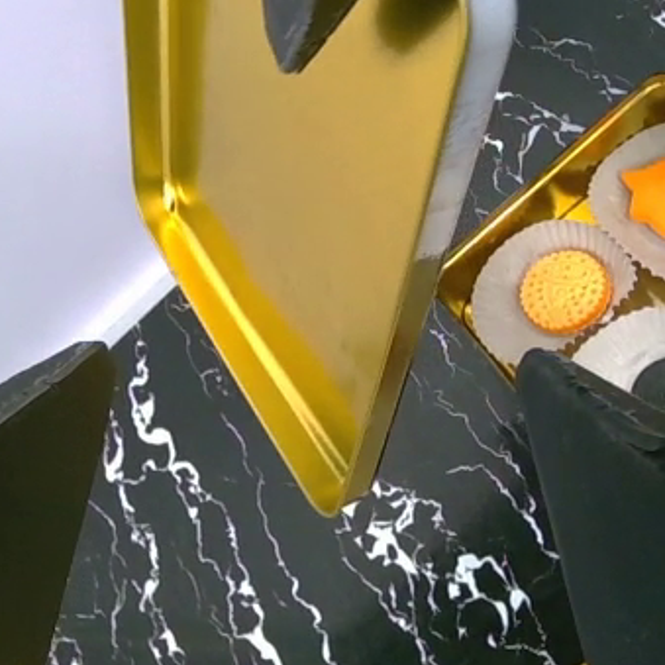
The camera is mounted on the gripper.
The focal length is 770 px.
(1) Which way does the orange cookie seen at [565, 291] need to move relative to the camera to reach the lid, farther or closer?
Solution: closer
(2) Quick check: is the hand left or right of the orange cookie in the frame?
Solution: left
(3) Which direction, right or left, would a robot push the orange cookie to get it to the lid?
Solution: left
